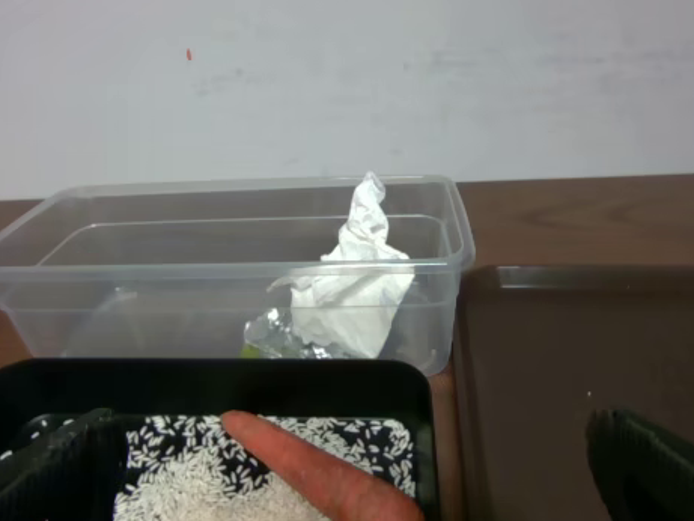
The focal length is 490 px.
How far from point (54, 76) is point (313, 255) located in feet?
1.35

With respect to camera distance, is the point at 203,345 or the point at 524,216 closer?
the point at 203,345

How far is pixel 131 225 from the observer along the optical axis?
0.42 metres

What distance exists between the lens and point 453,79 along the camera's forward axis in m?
0.55

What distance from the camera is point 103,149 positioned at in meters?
0.62

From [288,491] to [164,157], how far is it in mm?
479

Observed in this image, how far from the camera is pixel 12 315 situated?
32.5 cm

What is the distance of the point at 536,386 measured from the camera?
31.9cm

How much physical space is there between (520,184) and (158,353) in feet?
1.50

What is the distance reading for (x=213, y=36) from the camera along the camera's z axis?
0.54 m

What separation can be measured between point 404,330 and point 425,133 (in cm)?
34.6

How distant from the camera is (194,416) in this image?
315mm

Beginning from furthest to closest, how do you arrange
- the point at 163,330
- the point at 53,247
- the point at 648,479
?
1. the point at 53,247
2. the point at 163,330
3. the point at 648,479

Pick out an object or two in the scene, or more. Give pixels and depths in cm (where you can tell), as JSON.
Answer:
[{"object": "large flat brown serving tray", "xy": [627, 363], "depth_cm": 32.9}, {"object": "sachet", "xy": [268, 338], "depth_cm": 31.7}, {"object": "clear tub", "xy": [100, 274]}, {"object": "carrot stick", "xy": [324, 470], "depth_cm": 24.9}]

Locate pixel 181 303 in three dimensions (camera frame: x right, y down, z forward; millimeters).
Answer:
(-101, 26, 302)

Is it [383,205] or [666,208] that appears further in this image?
[666,208]

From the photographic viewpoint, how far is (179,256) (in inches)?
16.93

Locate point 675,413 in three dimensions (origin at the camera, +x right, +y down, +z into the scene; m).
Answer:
(0.200, 0.093, 0.291)
